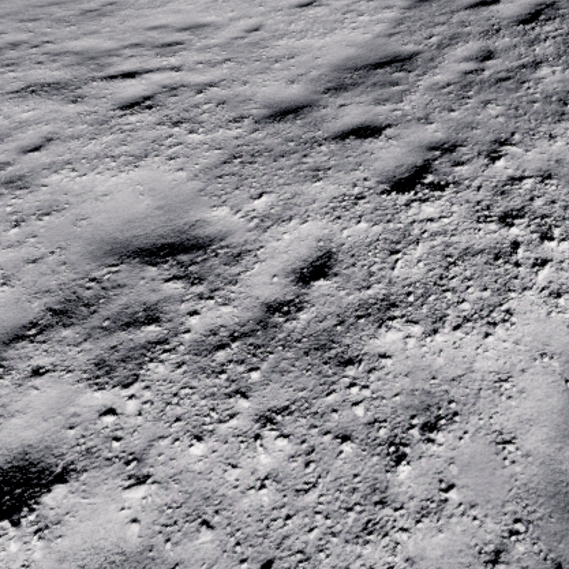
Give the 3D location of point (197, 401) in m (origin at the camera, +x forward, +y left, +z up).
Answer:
(3.09, 0.54, -0.73)

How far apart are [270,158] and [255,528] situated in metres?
3.38

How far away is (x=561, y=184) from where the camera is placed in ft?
11.7

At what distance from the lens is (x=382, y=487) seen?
257cm

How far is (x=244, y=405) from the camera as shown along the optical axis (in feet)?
9.90

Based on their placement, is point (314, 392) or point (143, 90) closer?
point (314, 392)

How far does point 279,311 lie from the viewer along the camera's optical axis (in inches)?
135

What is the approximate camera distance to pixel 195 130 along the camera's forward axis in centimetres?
537

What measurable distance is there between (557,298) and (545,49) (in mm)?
4054

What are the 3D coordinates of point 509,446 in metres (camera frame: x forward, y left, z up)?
(2.56, -1.33, -0.94)

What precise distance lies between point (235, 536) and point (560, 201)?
3.44 metres

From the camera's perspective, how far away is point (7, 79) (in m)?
7.08

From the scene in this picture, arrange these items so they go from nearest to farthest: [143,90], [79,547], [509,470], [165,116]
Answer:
1. [509,470]
2. [79,547]
3. [165,116]
4. [143,90]

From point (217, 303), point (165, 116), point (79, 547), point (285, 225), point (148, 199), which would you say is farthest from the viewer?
point (165, 116)

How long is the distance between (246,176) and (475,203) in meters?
2.31

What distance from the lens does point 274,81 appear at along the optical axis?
5974 millimetres

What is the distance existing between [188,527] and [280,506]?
49cm

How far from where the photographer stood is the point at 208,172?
4.74m

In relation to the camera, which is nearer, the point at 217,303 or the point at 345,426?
the point at 345,426

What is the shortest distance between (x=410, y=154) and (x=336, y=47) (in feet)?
11.0

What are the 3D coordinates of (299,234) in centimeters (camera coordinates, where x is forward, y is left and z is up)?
(385, -15, 47)

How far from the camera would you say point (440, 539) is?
2.37 metres

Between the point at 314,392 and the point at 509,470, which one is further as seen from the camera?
the point at 314,392
